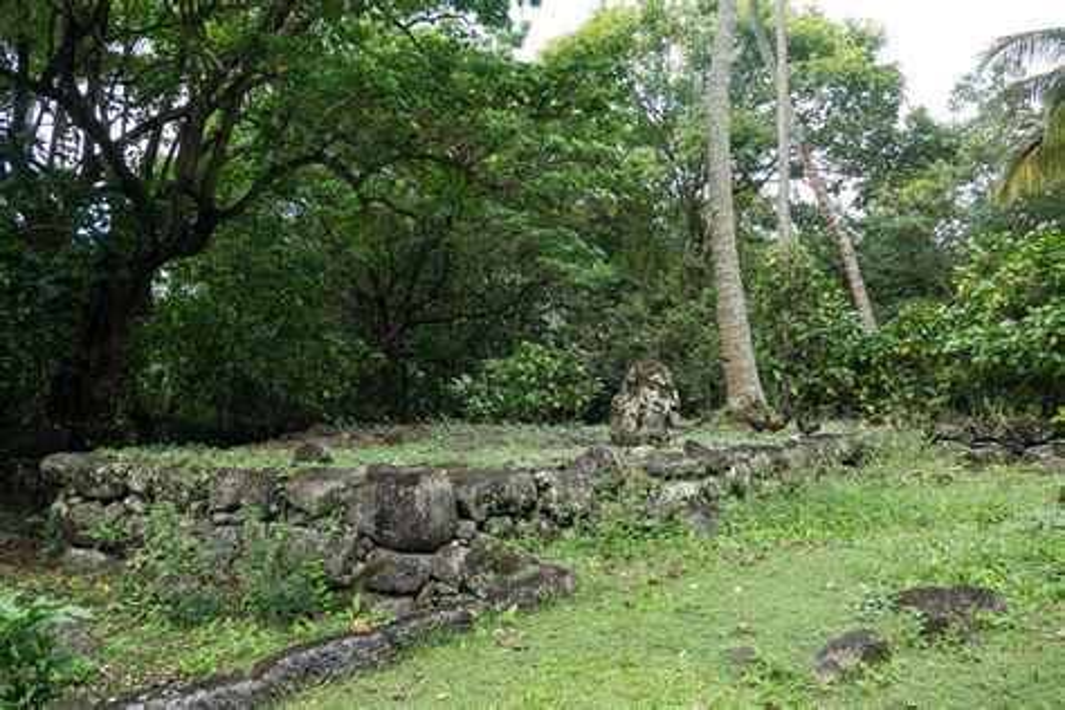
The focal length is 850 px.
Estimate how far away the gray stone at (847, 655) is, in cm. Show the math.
Edges: (813, 670), (888, 641)
Real size ≈ 35.7 cm
Apparent size = sqrt((888 - 813)^2 + (670 - 641)^2) = 80 px
Depth = focal length * real size / apparent size = 850 * 35.7 / 80 = 379.3 cm
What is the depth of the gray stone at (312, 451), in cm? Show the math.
Edges: (292, 455), (333, 456)
Real size ≈ 31.6 cm
Apparent size = sqrt((333 - 292)^2 + (456 - 455)^2) = 41 px
Depth = focal length * real size / apparent size = 850 * 31.6 / 41 = 655.1 cm
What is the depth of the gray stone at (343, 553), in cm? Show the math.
Edges: (347, 526), (337, 579)
Real size ≈ 35.4 cm
Apparent size = sqrt((347 - 337)^2 + (579 - 526)^2) = 54 px
Depth = focal length * real size / apparent size = 850 * 35.4 / 54 = 557.2 cm
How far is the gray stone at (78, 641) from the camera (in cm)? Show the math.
Edges: (57, 638), (99, 638)
Real size ≈ 24.5 cm
Apparent size = 99 - 57 = 42 px
Depth = focal length * real size / apparent size = 850 * 24.5 / 42 = 495.8 cm
